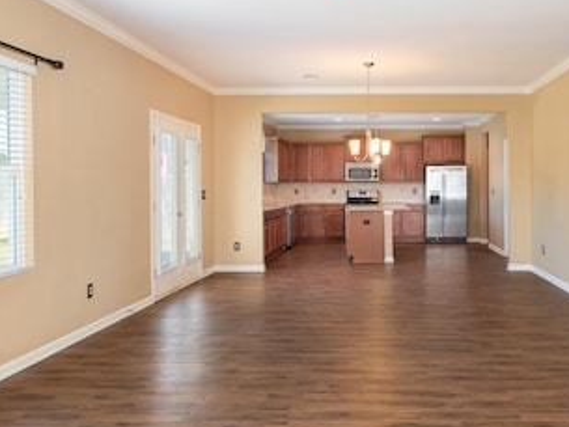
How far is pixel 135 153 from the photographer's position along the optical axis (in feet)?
17.4

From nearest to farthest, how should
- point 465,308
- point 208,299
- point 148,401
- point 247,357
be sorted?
point 148,401
point 247,357
point 465,308
point 208,299

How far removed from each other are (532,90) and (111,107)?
17.0ft

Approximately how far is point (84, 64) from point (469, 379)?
12.3 feet

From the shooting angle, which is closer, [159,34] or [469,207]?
[159,34]

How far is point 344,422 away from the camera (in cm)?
270

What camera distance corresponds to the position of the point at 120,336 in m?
4.58

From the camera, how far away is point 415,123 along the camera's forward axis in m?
10.2

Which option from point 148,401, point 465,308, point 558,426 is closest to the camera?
point 558,426

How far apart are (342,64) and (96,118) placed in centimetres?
259

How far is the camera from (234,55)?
18.3 ft

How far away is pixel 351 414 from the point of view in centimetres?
278

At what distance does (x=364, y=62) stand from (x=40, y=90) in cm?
313

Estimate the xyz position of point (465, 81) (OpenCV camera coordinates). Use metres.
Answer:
(2.38, -1.74, 6.50)

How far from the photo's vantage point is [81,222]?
4490 millimetres

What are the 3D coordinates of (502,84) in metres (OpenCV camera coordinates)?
(2.96, -1.75, 6.62)

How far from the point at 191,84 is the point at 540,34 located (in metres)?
4.15

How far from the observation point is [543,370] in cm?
320

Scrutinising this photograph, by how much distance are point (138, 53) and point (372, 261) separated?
4.51 m

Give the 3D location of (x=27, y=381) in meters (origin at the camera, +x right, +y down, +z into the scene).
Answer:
(-1.53, 1.03, 3.64)

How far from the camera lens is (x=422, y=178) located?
34.6ft

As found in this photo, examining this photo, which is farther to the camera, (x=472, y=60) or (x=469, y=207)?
(x=469, y=207)

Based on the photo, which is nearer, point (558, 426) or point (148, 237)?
point (558, 426)
